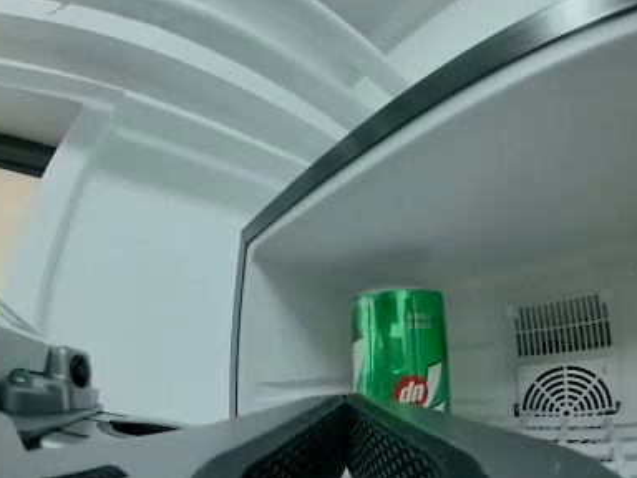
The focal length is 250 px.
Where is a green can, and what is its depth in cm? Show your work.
Pixel: (398, 327)
Edge pixels: (354, 351), (447, 349)
Apparent size = sqrt((447 - 354)^2 + (351 - 349)^2) = 93 px
Real size: about 5.8 cm
Distance = focal length * real size / apparent size = 250 * 5.8 / 93 = 15.6 cm
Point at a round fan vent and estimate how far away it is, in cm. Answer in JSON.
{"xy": [568, 392], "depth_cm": 16.4}
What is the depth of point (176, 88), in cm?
70.5
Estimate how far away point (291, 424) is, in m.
0.078
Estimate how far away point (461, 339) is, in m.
0.255
